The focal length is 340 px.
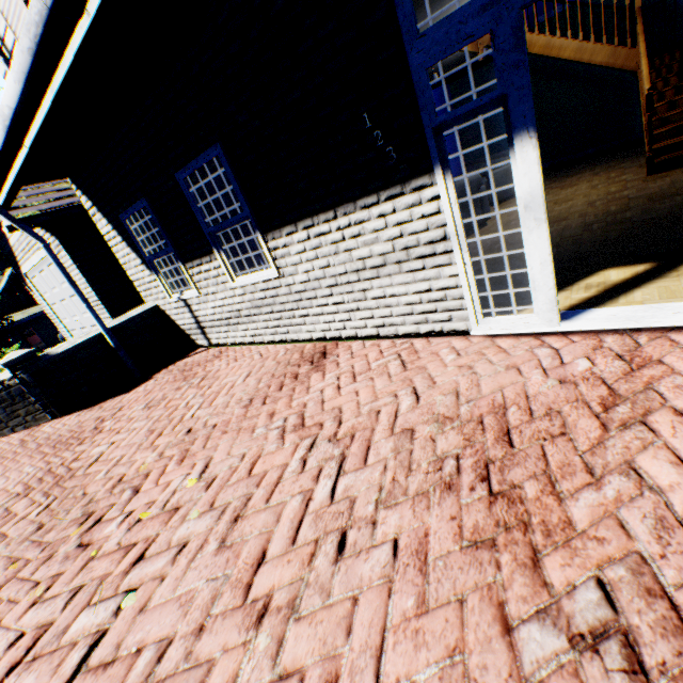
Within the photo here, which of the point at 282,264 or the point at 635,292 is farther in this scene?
the point at 282,264

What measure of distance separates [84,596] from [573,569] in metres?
2.80

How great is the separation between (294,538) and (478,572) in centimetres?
104

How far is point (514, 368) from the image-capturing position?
276 centimetres

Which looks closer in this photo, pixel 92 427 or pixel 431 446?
pixel 431 446

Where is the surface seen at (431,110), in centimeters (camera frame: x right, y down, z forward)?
(68, -173, 256)

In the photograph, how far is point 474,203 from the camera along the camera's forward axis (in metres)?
6.41

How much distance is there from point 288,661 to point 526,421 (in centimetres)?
185

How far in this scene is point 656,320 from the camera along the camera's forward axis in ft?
8.21

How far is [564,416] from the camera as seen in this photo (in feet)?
7.11

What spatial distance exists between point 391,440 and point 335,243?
2.17 meters

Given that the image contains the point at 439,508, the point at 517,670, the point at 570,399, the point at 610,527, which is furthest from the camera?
the point at 570,399

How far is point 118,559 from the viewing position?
2.36 metres

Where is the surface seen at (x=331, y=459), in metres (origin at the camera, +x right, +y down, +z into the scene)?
(-0.08, 0.88, 2.54)

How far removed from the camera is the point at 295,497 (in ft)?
7.62

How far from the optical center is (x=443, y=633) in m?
1.39

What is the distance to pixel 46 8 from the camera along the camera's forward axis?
216 centimetres

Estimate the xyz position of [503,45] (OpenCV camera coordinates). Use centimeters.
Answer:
(102, -187, 216)

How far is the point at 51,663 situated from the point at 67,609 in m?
0.32

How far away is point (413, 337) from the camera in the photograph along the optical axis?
3949 millimetres

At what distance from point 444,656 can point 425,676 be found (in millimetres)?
99

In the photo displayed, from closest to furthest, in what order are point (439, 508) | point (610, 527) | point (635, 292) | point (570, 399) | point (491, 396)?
point (610, 527) < point (439, 508) < point (570, 399) < point (491, 396) < point (635, 292)

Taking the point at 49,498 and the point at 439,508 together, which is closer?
the point at 439,508
